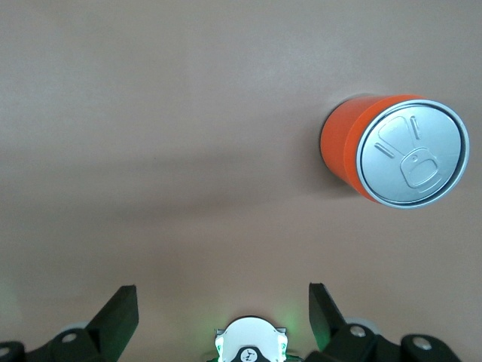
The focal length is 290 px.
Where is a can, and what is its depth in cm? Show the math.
Position in the image: (397, 147)
Opposite edges: (394, 95), (394, 207)
Size in pixels = 207 − 95 = 112 px
Real size ≈ 16.7 cm
Distance from the camera = focal length × real size ÷ size in pixels = 290 × 16.7 ÷ 112 = 43.2 cm
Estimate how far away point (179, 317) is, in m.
0.750
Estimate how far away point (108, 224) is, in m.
0.686
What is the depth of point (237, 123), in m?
0.615
